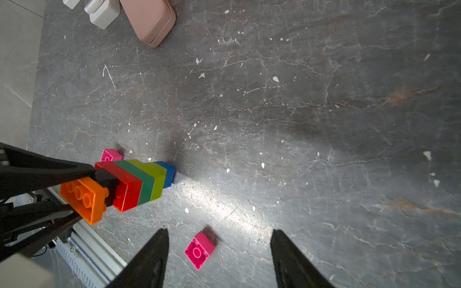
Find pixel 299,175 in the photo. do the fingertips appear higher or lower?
lower
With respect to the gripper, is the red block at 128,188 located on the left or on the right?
left
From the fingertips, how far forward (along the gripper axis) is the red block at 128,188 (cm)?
7.7
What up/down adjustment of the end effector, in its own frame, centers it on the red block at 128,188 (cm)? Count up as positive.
-3.3
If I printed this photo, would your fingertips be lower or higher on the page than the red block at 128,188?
lower
